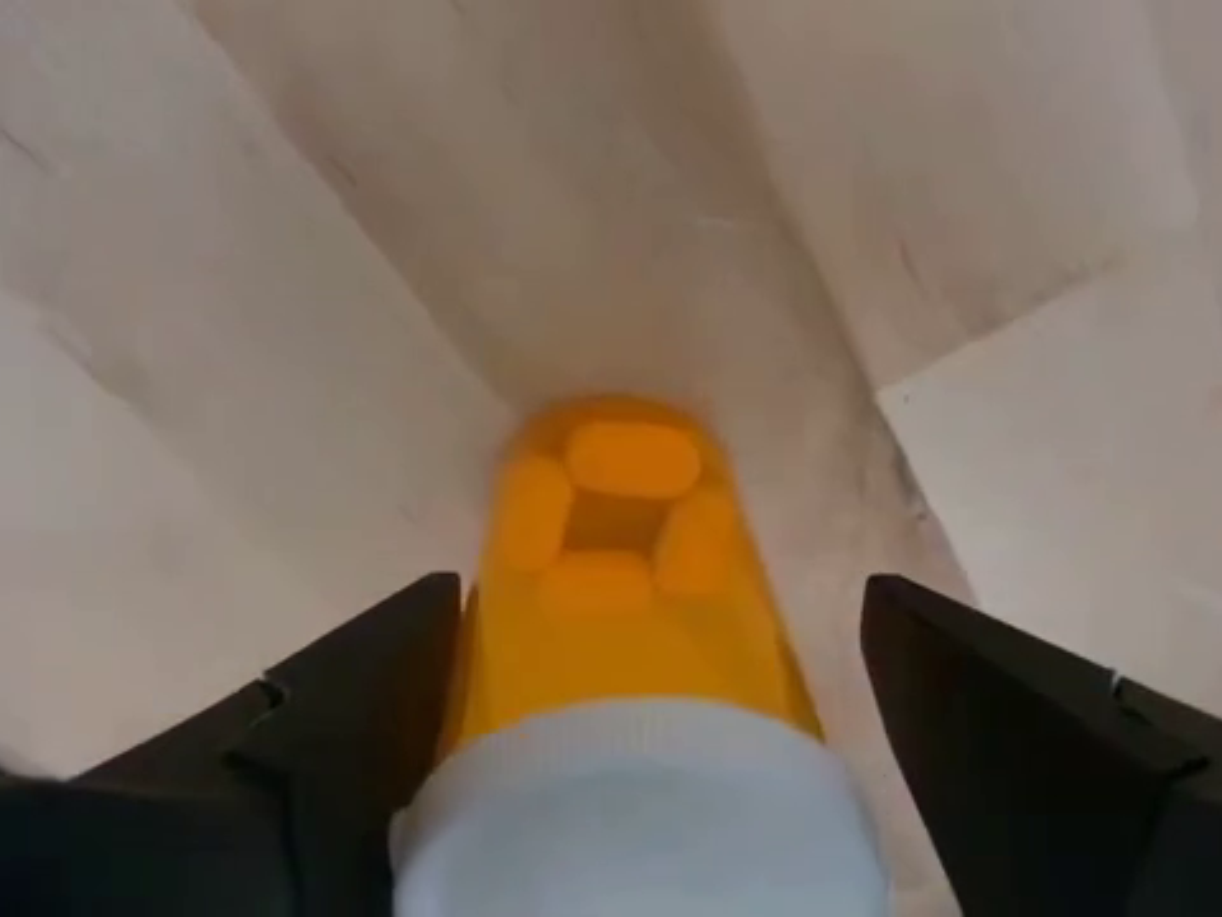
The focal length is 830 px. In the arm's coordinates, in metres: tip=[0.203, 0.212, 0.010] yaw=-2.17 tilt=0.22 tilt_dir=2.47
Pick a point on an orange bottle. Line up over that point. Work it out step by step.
Orange bottle: at (614, 599)
Going straight down, the gripper lands at: (663, 488)
Gap right in the picture ≈ -0.008 m
Gap up in the picture ≈ 0.012 m (measured parallel to the ground, though from here the point appears below the landing spot)
Picture right, in the arm's axes = (cos(yaw), sin(yaw)) = (cos(-2.17), sin(-2.17)) = (-0.564, -0.826)
Picture up, in the arm's axes = (-sin(yaw), cos(yaw)) = (0.826, -0.564)
Move = gap right × picture right + gap up × picture up = -0.008 × (-0.564, -0.826) + 0.012 × (0.826, -0.564) = (0.014, 0.000) m
Goal = tip + move = (0.203, 0.212) + (0.014, 0.000) = (0.217, 0.212) m
Distance to move = √(0.014² + 0.000²) = 0.014 m
Lined up before the move (within 0.02 m)? 0.014 < 0.02, so yes
